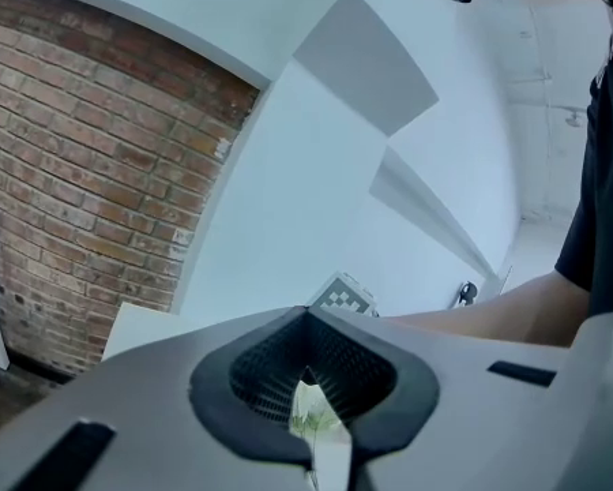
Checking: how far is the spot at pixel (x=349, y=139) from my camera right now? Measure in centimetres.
52 centimetres.

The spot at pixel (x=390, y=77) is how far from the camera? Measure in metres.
0.39 metres.

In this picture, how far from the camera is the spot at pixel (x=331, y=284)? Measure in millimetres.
250 millimetres.

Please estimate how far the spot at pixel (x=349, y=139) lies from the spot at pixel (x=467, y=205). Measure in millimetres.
1207 millimetres.

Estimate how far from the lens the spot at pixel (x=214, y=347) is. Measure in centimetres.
7 centimetres.

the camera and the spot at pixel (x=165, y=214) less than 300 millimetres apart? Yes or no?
No.

